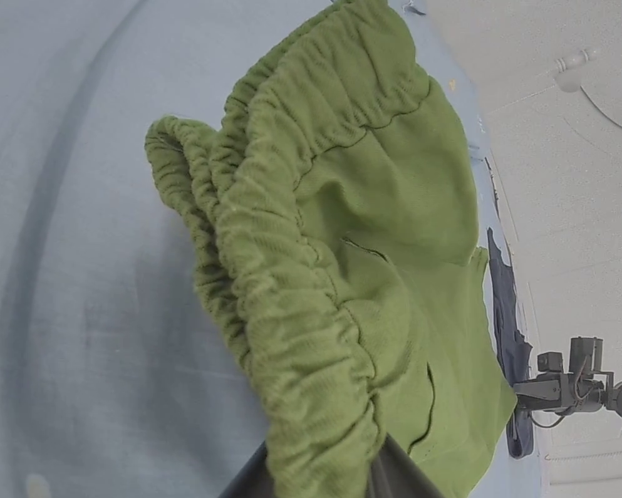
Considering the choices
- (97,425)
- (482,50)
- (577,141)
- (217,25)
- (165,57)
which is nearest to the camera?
(97,425)

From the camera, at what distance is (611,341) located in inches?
25.84

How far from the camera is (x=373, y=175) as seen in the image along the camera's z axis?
9.7 centimetres

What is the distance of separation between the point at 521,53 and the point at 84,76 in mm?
1586

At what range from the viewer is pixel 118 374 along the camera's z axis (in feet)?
0.316

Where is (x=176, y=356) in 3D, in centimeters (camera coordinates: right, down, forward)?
(-5.1, 4.0, 11.5)

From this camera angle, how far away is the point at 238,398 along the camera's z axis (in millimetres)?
129

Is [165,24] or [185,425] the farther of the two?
[165,24]

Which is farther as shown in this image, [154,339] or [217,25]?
[217,25]

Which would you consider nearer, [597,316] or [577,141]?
[597,316]

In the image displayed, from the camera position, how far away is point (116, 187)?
0.115m

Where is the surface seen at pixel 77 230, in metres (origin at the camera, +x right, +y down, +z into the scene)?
(-0.081, -0.007, 0.099)

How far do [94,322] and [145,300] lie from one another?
2.0 centimetres

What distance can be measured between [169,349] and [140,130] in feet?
0.302

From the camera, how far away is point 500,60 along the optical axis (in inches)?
46.05

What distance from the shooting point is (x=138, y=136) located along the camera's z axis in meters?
0.127

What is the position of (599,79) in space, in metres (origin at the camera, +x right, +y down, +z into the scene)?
(1.019, -0.621, 0.827)

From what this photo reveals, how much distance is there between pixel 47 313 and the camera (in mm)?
85

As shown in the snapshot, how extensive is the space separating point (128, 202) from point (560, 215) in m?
1.118

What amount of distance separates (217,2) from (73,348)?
0.229 metres

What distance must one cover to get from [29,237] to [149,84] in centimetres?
9.0

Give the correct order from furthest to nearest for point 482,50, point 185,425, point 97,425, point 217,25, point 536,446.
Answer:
point 482,50 > point 536,446 > point 217,25 > point 185,425 > point 97,425

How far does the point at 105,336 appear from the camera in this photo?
97mm
